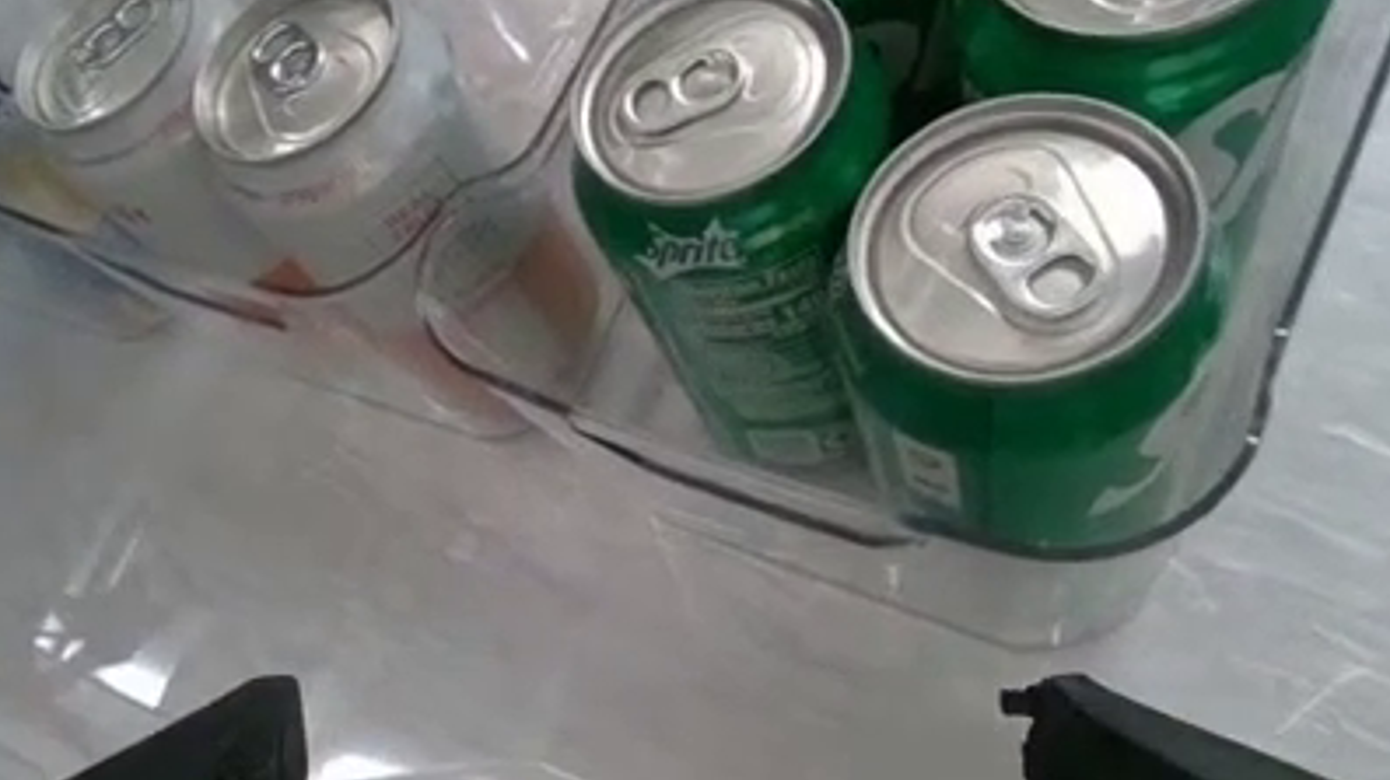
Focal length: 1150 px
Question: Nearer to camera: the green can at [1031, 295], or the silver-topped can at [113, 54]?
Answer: The green can

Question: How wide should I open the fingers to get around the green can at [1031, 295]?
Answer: 6.0 cm

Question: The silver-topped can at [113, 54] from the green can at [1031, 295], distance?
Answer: 23.4 cm

